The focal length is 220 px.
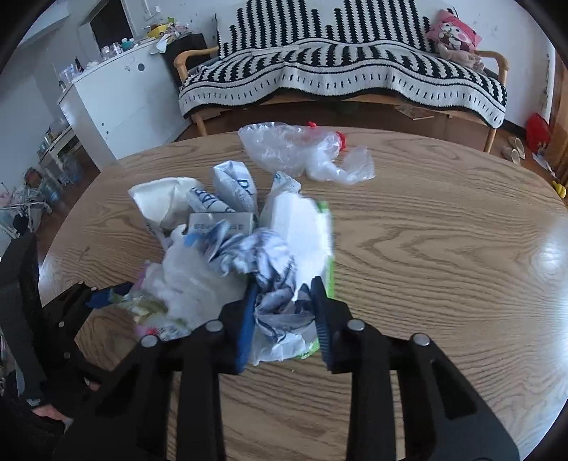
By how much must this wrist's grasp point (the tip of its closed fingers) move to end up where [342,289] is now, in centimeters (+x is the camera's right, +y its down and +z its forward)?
(4.4, 0.8, 3.4)

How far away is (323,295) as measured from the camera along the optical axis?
10.0 cm

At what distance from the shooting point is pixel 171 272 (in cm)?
14.0

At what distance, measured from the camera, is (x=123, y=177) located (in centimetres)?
37.6

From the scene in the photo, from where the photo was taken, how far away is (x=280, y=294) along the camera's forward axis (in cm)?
11.3

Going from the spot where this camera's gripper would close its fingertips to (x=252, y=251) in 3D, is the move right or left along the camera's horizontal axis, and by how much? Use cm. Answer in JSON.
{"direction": "left", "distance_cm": 1.9}

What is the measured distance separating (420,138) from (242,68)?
86.4 cm

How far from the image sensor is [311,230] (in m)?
0.149

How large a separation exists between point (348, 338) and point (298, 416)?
98mm

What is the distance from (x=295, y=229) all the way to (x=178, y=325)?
0.103 m

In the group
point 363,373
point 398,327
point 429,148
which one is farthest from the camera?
point 429,148

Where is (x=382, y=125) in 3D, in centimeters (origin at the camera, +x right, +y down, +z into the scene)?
(57.2, -63.2, 108.6)

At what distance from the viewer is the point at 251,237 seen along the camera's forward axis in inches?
4.93

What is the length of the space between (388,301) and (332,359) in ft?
0.351

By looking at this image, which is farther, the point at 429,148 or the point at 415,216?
the point at 429,148

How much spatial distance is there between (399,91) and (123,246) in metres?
0.968

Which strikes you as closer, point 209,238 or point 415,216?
point 209,238

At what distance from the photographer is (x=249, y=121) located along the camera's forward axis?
4.470 ft

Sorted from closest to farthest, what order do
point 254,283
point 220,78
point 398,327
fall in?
point 254,283
point 398,327
point 220,78

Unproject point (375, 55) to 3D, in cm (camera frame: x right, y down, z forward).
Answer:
(35.7, -70.6, 59.4)

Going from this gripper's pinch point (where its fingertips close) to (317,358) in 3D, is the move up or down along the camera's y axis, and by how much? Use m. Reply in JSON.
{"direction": "down", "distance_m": 0.053}

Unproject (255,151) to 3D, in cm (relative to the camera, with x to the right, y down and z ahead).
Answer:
(-3.7, -9.9, 25.2)

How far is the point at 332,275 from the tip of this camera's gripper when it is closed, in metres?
0.054

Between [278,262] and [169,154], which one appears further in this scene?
[169,154]

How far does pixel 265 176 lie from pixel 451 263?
0.225 meters

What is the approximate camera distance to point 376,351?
0.201 ft

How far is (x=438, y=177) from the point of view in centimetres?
21.1
